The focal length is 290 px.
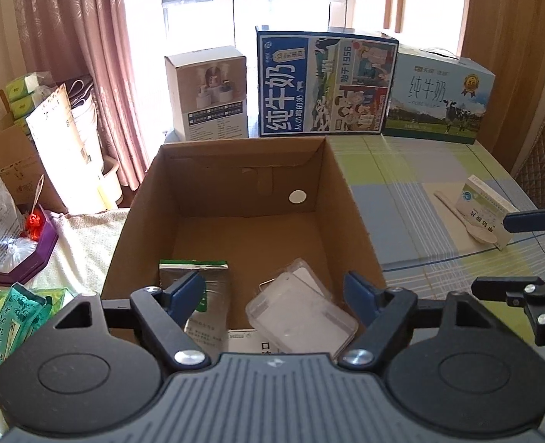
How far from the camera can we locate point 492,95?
650 millimetres

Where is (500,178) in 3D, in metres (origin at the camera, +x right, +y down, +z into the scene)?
(0.529, -0.090, 0.504)

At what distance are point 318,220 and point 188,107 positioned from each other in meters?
0.303

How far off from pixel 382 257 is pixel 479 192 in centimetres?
20.6

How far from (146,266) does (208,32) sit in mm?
2744

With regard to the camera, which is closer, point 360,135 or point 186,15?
point 360,135

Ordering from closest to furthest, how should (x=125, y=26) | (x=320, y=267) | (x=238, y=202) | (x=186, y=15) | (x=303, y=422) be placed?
(x=303, y=422)
(x=320, y=267)
(x=238, y=202)
(x=125, y=26)
(x=186, y=15)

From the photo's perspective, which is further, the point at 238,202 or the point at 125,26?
the point at 125,26

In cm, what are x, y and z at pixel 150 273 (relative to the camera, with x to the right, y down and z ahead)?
(-13.4, 5.9, 29.4)

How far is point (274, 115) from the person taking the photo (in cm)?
55.3

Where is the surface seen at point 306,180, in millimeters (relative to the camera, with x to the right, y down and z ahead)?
(47, -56, 387)

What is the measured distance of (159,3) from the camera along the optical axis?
2.092 meters

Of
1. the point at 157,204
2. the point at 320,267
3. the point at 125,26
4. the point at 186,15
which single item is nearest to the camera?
the point at 157,204

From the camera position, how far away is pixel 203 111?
1.604 feet

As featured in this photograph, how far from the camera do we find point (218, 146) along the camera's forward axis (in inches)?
13.40

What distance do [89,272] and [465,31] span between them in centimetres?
121.6

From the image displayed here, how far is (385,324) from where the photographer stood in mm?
76

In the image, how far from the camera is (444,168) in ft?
1.727

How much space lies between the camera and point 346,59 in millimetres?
473

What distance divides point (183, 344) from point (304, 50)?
524 millimetres

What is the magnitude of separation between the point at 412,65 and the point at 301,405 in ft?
2.059

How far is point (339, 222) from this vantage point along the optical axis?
1.019 feet

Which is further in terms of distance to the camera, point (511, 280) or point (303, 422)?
point (511, 280)
